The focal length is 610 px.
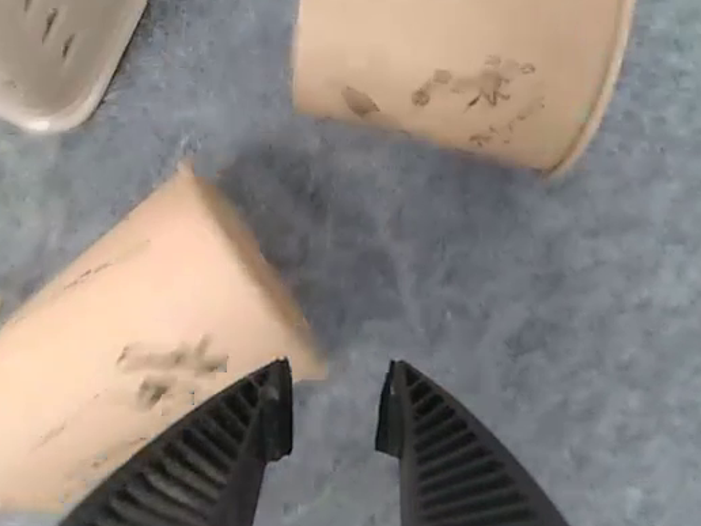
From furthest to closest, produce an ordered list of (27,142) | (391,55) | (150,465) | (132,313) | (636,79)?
(636,79) > (27,142) > (391,55) > (132,313) > (150,465)

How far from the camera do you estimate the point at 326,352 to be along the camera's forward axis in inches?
8.52

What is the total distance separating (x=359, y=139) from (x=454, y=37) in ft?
0.201

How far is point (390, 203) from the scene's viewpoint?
22.4 cm

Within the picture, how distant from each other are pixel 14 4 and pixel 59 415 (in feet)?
0.330

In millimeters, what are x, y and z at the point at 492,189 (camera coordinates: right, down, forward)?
(53, -27, 230)

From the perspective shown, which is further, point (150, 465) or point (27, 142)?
point (27, 142)

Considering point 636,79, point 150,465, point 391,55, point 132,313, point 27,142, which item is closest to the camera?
point 150,465

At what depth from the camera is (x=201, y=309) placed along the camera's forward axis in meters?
0.151

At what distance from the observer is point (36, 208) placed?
207 millimetres

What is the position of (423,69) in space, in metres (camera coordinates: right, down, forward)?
(0.020, -0.054, 0.175)

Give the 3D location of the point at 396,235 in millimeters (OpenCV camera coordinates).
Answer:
(17, -10, 223)

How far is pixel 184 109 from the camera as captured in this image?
0.217 metres

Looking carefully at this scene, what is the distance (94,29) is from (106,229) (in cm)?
6.3

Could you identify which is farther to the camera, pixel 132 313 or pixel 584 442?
pixel 584 442

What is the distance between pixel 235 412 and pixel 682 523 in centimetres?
20.1

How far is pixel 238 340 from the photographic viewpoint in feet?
0.509

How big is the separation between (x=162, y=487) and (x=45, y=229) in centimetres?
14.6

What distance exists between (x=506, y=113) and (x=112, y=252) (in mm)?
115

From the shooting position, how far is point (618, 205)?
0.778 feet

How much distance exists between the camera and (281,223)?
0.218 m

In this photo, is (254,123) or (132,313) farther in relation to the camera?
(254,123)

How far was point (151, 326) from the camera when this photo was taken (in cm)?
15.0
